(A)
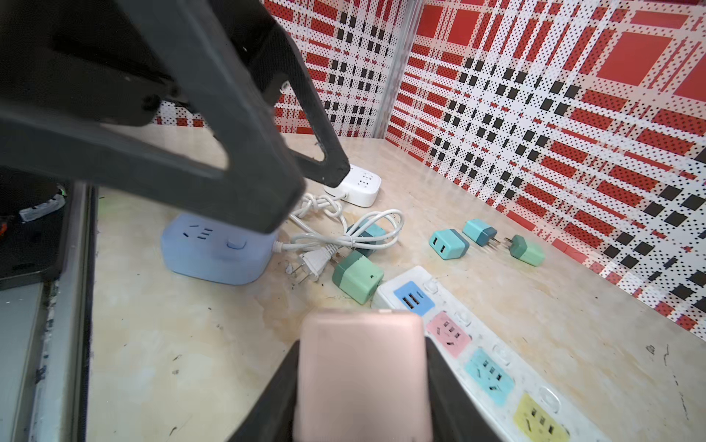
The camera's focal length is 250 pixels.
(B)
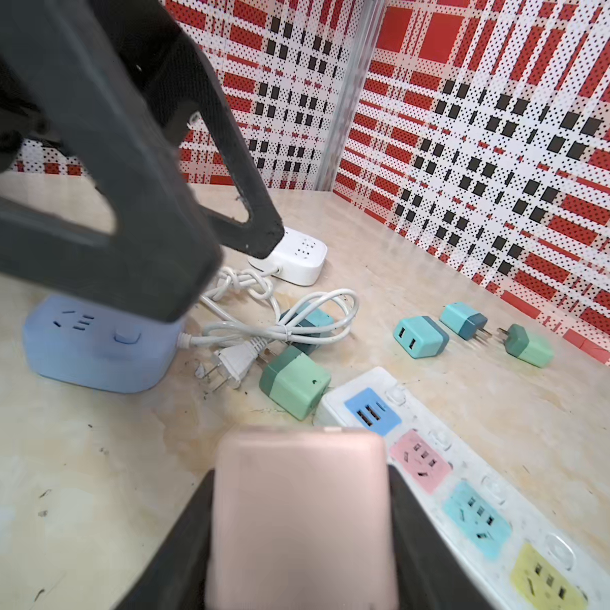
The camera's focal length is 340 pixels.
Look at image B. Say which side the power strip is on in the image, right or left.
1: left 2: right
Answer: 2: right
